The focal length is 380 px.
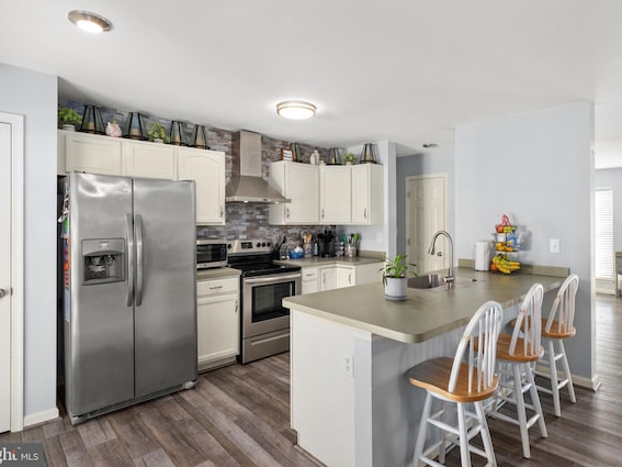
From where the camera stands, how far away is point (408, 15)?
6.23 ft

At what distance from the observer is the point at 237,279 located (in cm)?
372

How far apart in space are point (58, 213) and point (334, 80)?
8.07ft

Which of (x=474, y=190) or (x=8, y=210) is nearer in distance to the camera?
(x=8, y=210)

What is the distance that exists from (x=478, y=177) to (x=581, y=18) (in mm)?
2046

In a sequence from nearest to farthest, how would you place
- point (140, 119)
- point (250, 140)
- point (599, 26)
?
1. point (599, 26)
2. point (140, 119)
3. point (250, 140)

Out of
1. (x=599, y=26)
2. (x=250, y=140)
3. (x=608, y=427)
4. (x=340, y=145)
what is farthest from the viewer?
(x=340, y=145)

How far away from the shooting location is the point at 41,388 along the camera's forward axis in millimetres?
2643

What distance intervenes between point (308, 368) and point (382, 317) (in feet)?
2.03

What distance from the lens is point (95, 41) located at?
7.13ft

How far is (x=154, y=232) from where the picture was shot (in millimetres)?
2925

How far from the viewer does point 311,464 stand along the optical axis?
7.03ft

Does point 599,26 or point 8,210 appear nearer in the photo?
point 599,26

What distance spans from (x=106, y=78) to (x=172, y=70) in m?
0.54

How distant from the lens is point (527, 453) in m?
2.18

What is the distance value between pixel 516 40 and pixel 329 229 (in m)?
3.56

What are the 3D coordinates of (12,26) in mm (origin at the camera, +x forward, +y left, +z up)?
(2036, 1592, 1101)

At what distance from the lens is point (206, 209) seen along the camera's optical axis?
149 inches

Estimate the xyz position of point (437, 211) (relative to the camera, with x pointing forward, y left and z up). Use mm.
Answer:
(5488, -1859, 322)

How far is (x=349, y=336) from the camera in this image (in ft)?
6.31

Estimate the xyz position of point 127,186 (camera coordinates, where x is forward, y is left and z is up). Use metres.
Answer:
(2.79, 1.35, 0.35)

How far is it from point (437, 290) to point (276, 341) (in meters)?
2.02

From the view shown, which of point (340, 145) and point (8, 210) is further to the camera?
point (340, 145)
